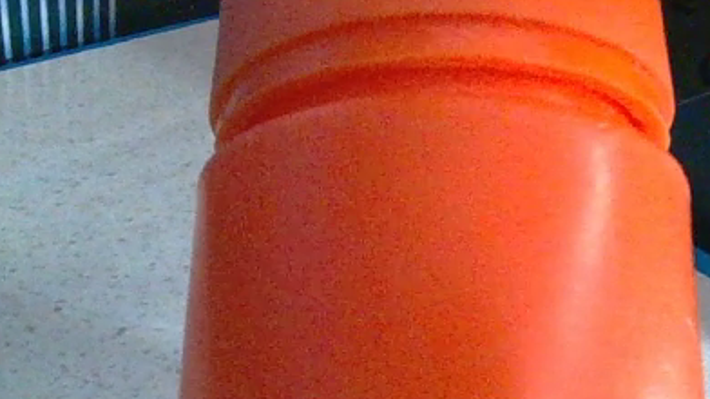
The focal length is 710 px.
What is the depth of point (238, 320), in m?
0.065
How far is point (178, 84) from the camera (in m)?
0.638
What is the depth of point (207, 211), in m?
0.072
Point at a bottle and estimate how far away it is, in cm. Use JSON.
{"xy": [441, 325], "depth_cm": 5.9}
